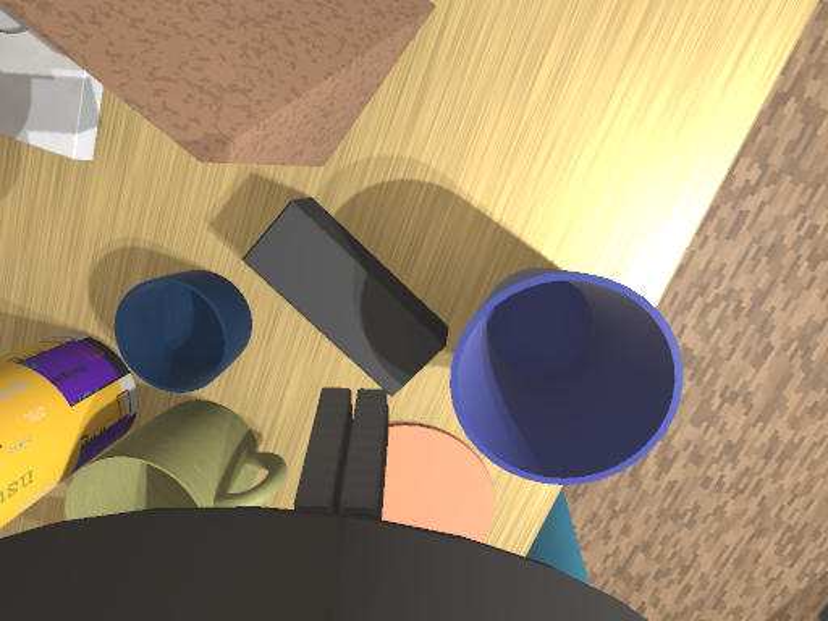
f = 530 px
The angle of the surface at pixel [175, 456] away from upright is 0 degrees.
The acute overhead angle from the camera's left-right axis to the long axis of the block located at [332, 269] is 43 degrees.
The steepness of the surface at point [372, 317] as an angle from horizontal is 0 degrees.
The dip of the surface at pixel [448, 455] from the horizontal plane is 0 degrees.
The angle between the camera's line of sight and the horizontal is 74 degrees.
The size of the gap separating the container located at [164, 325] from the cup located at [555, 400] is 12.1 centimeters.
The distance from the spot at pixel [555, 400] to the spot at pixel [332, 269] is 12.7 centimeters.
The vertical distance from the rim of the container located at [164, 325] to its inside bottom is 3.1 centimeters.
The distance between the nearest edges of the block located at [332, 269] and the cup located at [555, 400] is 1.2 centimeters.
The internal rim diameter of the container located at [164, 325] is 5.7 centimeters.
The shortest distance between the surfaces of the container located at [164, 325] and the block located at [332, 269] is 2.7 centimeters.
